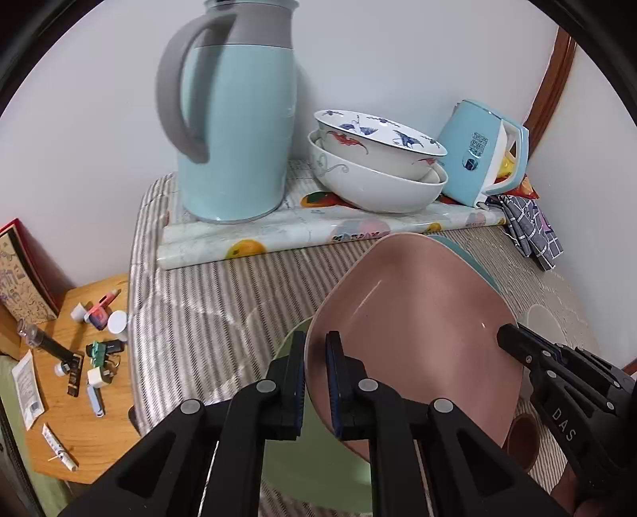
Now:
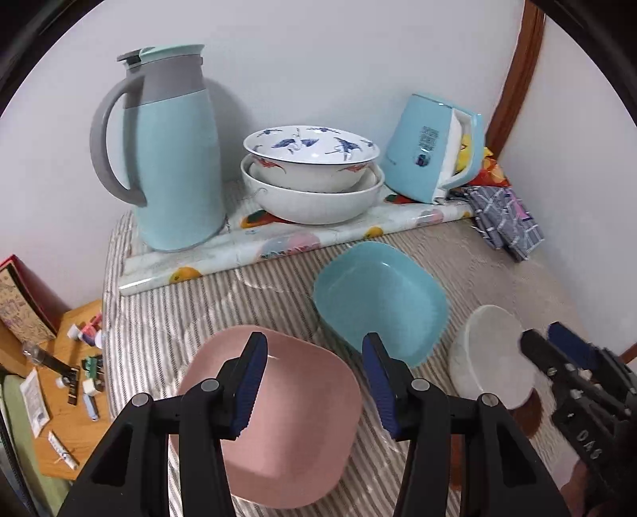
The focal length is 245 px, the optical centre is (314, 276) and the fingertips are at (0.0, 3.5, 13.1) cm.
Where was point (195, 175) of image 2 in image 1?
[271, 137]
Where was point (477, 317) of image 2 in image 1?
[529, 315]
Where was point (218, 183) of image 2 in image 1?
[287, 154]
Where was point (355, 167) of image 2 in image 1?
[432, 160]
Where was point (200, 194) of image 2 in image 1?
[271, 160]
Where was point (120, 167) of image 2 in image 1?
[187, 110]
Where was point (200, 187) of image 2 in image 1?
[272, 152]
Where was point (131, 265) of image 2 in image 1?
[171, 234]
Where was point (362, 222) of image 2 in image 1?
[423, 216]
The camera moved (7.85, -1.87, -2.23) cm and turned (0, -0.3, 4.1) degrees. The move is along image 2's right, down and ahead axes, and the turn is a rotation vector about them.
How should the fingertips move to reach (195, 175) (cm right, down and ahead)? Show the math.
Same point in image 1: (271, 137)
Lens distortion: too large to triangulate
Estimated depth: about 22.3 cm
Right of the camera: about -12.7 cm
Down from the camera: about -10.7 cm
From the fingertips = (right, down, depth) - fingertips = (-12.7, -10.7, 22.3) - (0.0, 3.5, 13.1) = (-12.7, -14.2, 9.2) cm
Between the fingers? no
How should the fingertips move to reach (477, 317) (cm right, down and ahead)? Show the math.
Same point in image 1: (529, 315)
Lens distortion: too large to triangulate
Estimated depth: about 21.8 cm
Right of the camera: about 17.4 cm
Down from the camera: about 4.4 cm
From the fingertips = (right, down, depth) - fingertips = (17.4, 4.4, 21.8) - (0.0, 3.5, 13.1) = (17.4, 0.9, 8.7) cm
Between the fingers? no
